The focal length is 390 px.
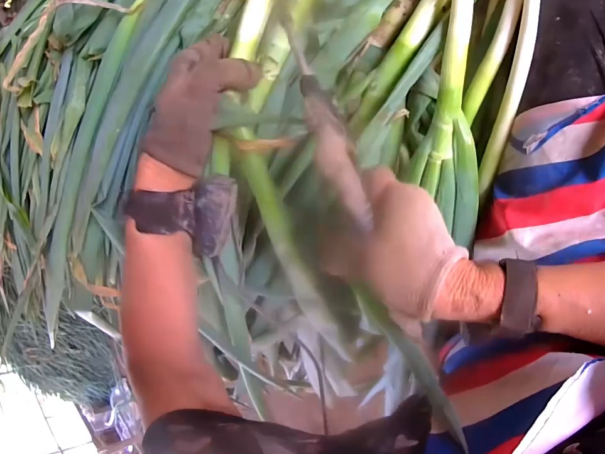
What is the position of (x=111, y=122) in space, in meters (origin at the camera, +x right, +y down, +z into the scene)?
(-0.210, -0.106, 0.370)

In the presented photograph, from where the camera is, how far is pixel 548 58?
0.933 ft

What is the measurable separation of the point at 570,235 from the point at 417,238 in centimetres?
16.6

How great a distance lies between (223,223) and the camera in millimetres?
332

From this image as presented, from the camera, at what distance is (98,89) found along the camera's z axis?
0.384 meters

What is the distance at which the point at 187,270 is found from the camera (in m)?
0.351

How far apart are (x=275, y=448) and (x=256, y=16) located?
1.169 ft

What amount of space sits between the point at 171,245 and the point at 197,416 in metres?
0.143

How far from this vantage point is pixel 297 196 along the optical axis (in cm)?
40.5

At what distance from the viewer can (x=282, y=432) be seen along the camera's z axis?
10.49 inches

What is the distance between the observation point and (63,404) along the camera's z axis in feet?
8.310

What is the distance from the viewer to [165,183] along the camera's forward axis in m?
0.305

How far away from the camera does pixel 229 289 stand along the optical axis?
0.409 m

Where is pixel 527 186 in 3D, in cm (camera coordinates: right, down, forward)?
(21.0, -3.5, 31.6)

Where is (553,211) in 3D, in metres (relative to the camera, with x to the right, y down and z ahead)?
(0.228, -0.010, 0.299)
